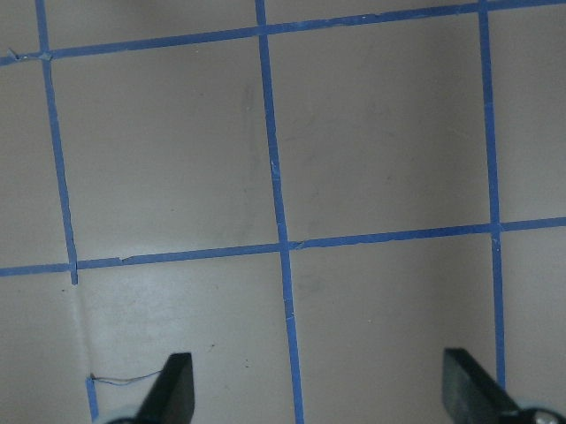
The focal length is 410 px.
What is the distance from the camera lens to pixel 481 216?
46.0 centimetres

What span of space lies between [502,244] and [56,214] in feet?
1.675

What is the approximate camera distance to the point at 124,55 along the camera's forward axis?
45.4cm

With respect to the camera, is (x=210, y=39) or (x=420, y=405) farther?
(x=420, y=405)

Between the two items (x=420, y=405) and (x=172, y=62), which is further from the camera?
(x=420, y=405)

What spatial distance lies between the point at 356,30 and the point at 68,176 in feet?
1.184

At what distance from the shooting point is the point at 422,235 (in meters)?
0.464

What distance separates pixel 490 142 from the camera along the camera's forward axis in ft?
1.483

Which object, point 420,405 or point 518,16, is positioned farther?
point 420,405

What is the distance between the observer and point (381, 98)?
0.451 m

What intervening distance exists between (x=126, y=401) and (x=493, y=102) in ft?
1.794

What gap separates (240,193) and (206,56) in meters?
0.155

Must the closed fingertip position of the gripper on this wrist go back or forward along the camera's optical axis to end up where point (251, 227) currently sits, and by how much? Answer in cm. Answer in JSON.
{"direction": "forward", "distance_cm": 30.9}

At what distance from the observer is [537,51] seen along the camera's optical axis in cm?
44.1

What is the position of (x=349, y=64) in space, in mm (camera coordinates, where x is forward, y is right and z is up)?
(448, 71, 160)

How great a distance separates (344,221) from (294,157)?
9.2 centimetres

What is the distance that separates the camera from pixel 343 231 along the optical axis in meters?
0.467

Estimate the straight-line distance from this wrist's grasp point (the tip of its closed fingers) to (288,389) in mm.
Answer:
361

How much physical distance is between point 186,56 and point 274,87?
0.336 feet

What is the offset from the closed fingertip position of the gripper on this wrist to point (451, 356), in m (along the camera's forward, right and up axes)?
(-0.022, 0.044, 0.009)

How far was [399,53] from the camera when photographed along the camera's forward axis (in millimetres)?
445

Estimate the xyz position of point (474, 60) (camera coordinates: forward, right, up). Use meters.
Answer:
(0.444, 0.205, 0.164)

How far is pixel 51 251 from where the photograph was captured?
1.571 feet

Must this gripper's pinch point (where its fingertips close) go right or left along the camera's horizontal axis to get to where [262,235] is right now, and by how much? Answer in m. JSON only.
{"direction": "left", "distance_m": 0.038}

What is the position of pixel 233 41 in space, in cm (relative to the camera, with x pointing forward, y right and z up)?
(44.9, -5.7, 18.7)
